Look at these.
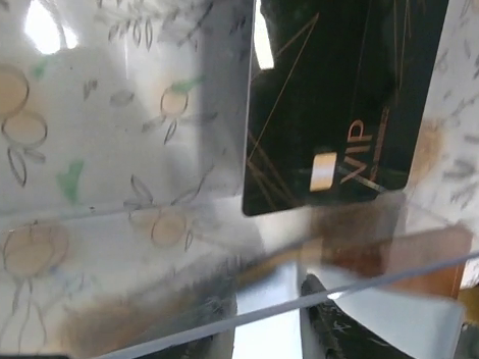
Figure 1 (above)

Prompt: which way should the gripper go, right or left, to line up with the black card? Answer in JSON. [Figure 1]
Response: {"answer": "right"}

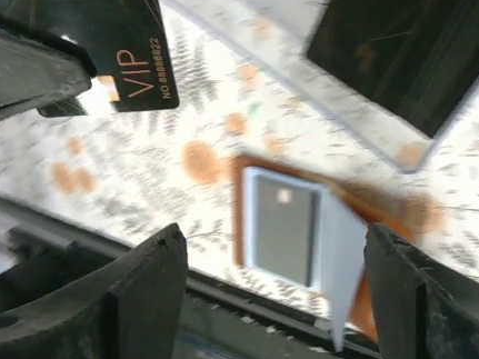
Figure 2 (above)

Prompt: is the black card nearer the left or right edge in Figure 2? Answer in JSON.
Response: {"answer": "right"}

